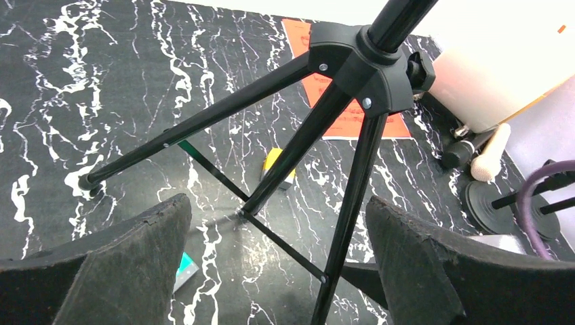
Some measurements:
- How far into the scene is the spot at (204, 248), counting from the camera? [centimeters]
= 34.5
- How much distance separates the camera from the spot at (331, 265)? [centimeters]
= 22.6
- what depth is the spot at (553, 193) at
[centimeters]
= 63.2
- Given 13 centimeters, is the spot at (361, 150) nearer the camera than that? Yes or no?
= No
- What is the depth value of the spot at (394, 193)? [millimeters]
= 496
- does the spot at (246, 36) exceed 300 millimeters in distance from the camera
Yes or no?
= Yes
